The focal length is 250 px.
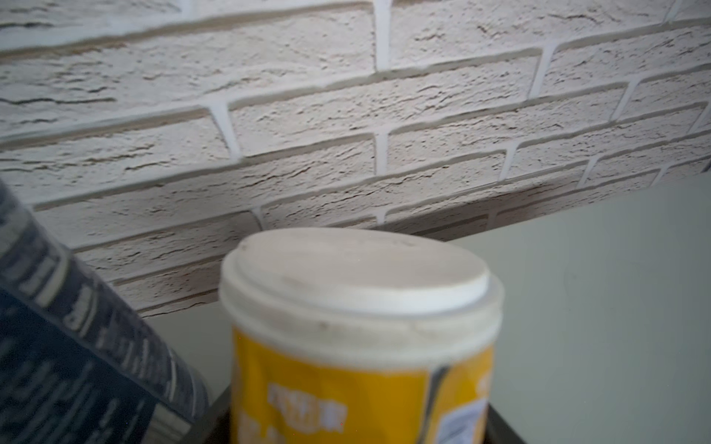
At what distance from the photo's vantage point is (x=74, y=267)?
0.07 metres

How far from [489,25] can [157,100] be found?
0.908 feet

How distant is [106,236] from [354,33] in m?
0.28

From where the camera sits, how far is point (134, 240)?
0.25 m

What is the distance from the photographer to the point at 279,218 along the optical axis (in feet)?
0.91

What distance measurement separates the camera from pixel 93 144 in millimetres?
193

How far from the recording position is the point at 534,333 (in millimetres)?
128

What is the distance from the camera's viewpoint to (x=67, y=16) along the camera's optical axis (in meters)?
0.15

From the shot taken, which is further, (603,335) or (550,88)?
(550,88)

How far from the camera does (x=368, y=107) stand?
23.0 cm

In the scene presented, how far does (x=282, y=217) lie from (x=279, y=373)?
0.23m

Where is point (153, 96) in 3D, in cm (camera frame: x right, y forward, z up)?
(-14.5, 18.6, 9.4)

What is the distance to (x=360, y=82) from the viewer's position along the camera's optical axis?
0.22 m

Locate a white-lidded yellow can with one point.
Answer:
(357, 307)

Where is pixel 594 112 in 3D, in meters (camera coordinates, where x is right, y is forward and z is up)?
(0.296, 0.301, 0.135)

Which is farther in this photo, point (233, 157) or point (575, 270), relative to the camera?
point (233, 157)

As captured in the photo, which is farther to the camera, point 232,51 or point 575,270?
point 232,51

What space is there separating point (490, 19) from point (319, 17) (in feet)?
0.48
